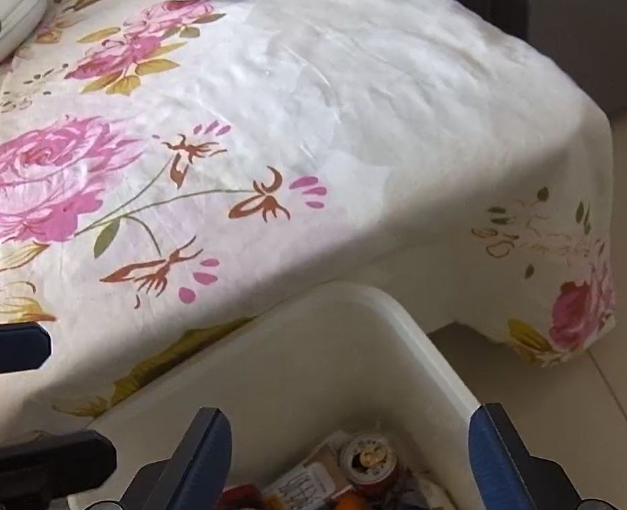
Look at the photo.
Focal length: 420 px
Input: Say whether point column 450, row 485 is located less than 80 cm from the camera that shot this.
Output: Yes
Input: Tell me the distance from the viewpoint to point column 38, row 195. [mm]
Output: 289 mm
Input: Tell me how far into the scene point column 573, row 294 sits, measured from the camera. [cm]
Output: 33.0 cm
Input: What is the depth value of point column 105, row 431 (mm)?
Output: 243 mm
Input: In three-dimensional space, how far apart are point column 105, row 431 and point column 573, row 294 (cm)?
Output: 33.6 cm
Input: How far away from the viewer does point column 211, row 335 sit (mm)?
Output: 245 mm
